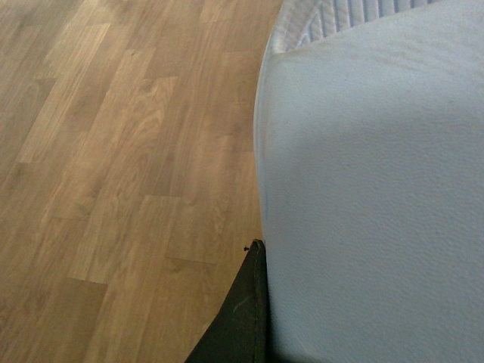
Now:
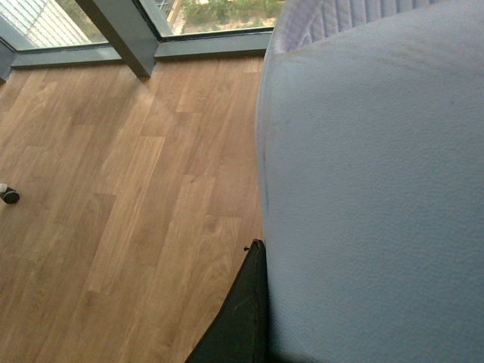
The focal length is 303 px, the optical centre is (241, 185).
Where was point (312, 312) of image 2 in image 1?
on the gripper
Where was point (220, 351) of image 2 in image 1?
on the gripper
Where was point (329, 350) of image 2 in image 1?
on the gripper
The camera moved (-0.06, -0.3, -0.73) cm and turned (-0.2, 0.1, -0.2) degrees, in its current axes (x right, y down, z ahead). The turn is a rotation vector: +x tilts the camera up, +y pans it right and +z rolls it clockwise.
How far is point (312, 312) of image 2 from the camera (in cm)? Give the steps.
Match in image 1: it moves with the camera, so can't triangulate
Depth by eye ~ 6.7 cm
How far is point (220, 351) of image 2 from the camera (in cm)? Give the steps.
Match in image 1: it moves with the camera, so can't triangulate
Depth by eye ~ 5.8 cm
